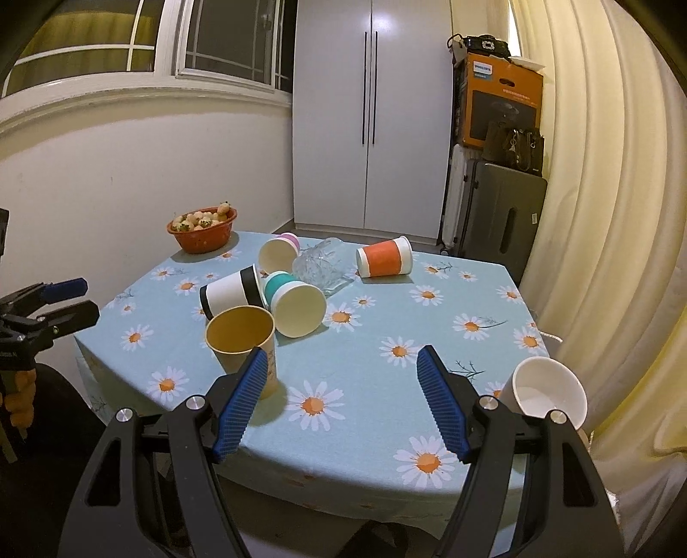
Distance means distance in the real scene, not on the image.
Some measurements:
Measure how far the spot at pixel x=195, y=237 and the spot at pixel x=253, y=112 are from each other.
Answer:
39.8 inches
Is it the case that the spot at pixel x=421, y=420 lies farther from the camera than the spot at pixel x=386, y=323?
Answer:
No
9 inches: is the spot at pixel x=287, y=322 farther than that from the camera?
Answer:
Yes
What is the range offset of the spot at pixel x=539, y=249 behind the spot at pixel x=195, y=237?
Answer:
17.2 inches
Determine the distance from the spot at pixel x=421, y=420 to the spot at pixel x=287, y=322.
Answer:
7.9 inches
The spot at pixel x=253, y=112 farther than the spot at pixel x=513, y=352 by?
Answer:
31.6 inches
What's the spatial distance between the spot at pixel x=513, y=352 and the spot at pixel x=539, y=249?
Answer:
38.0 inches
